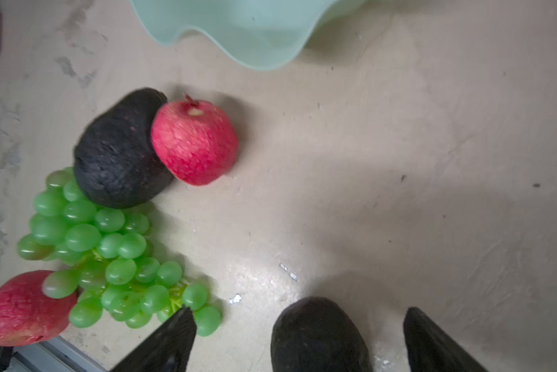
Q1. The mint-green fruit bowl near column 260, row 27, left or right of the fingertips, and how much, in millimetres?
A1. My estimate is 28 mm to the left.

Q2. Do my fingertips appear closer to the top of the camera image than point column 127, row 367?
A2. Yes.

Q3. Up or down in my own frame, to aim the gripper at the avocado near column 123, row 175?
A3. To aim directly at the avocado near column 123, row 175, the end effector must shift, in its own frame, up.

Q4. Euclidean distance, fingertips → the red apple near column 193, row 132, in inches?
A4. 4.6 in, roughly.

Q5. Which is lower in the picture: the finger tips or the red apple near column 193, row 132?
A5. In the picture, the finger tips appear lower than the red apple near column 193, row 132.

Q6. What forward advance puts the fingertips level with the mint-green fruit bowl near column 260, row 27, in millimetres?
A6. The mint-green fruit bowl near column 260, row 27: 156 mm.

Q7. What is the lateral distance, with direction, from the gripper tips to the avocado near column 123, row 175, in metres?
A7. 0.119 m to the left to line up with the avocado near column 123, row 175.

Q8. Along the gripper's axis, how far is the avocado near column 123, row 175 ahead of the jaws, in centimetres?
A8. 8.6 cm along the approach axis.

